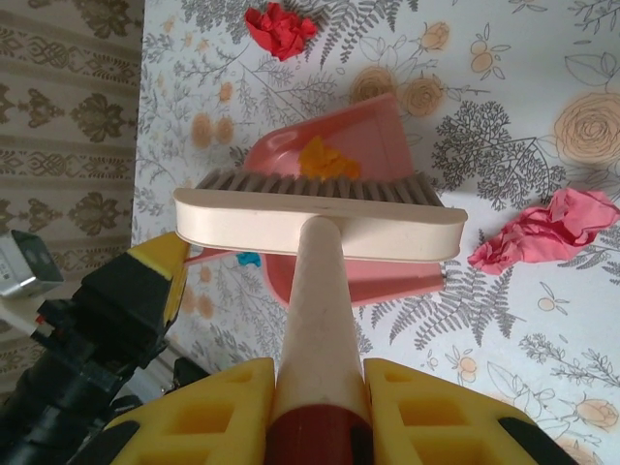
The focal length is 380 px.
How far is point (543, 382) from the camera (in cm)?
23.2
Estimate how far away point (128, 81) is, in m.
0.556
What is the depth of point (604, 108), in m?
0.204
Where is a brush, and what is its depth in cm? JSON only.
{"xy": [320, 223], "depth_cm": 17.5}
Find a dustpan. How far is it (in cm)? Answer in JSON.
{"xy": [378, 126], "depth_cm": 28.1}
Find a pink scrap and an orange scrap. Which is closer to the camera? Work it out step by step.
Pink scrap: at (552, 228), depth ~ 21.2 cm
Orange scrap: at (325, 158), depth ~ 28.5 cm
Comparison: 21.2 < 28.5
Closer: pink scrap
